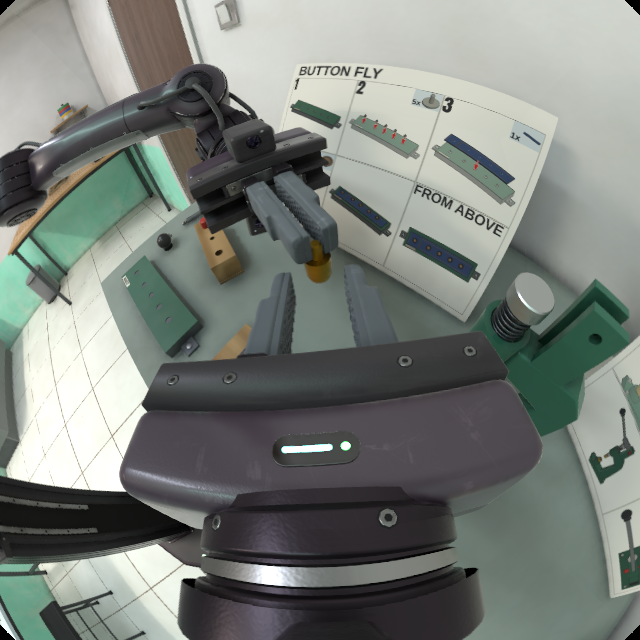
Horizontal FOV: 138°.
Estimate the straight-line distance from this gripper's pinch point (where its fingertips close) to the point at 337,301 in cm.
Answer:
20.8

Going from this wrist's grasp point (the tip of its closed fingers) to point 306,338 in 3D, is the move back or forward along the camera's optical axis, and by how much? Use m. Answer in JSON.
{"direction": "forward", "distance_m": 0.183}

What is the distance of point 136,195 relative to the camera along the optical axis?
2163mm

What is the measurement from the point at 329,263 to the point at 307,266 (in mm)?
13

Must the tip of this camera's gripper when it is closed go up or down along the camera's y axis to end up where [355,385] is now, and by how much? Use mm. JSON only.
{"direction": "down", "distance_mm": 40}

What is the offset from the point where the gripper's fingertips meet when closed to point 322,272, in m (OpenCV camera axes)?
(0.002, -0.006, -0.004)

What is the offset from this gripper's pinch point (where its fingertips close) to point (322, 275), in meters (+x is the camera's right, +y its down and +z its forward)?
(0.002, -0.004, -0.001)

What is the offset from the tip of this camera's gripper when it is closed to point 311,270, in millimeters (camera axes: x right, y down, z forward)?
(-5, -7, -5)

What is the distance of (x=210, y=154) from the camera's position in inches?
7.71

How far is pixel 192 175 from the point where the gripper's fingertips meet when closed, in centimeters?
13.2

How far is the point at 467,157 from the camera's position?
0.246 m

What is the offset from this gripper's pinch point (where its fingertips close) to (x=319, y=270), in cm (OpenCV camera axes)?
(0.0, -0.6, -0.6)

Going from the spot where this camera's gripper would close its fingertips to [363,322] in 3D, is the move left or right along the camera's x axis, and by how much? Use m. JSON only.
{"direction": "right", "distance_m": 0.018}

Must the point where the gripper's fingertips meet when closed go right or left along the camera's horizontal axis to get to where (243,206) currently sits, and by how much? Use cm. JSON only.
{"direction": "left", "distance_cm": 6.1}

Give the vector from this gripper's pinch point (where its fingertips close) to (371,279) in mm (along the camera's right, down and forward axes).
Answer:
(76, -36, 220)

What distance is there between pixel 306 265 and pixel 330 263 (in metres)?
0.015

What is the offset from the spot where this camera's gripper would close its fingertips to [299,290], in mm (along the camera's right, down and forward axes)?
(-29, -20, 223)

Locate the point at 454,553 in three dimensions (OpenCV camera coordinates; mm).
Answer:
(27, 48, 34)

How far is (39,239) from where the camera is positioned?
1.469 meters

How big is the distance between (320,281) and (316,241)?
0.027 meters
